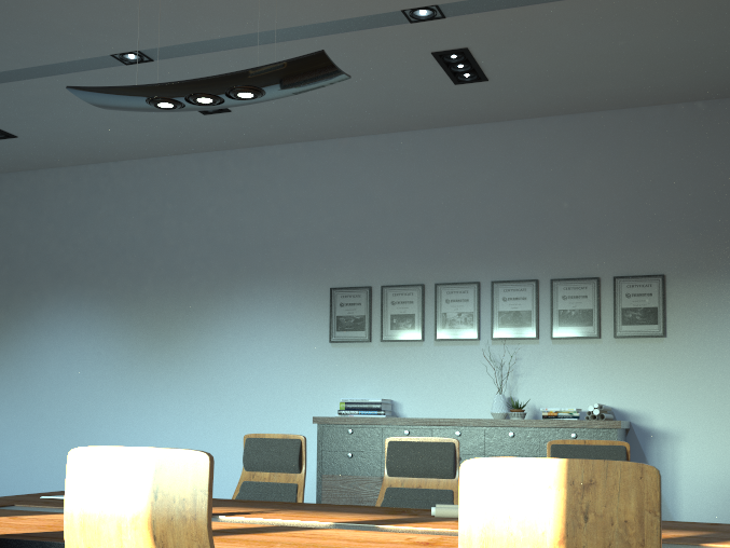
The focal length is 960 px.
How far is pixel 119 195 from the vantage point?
30.7 feet

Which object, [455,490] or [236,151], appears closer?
[455,490]

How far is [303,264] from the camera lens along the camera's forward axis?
8.56m

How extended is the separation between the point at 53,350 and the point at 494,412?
452cm

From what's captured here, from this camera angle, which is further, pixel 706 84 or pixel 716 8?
pixel 706 84

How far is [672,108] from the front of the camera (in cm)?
767

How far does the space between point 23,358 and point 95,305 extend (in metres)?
0.99

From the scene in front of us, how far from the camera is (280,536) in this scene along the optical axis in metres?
3.19

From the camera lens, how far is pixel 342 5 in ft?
19.5

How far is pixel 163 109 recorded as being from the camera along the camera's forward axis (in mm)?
4156

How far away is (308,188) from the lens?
28.4 ft

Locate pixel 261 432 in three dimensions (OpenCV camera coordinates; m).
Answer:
(-0.93, 1.41, 8.46)

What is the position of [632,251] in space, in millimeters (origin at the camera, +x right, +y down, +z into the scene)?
(2095, -168, 7606)

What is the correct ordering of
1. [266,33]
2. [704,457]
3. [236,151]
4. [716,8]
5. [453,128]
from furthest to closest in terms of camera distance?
[236,151] → [453,128] → [704,457] → [266,33] → [716,8]

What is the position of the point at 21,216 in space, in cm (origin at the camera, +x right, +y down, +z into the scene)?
(-352, -59, 973)

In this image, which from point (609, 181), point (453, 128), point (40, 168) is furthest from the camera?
point (40, 168)

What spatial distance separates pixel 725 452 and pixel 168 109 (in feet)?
16.6

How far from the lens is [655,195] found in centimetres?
761

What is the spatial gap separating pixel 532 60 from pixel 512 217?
1540 mm

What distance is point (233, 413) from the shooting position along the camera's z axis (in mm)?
8575

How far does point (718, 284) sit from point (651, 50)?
1.90 m

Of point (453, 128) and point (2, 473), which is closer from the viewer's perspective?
point (453, 128)

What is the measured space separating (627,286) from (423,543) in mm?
4898
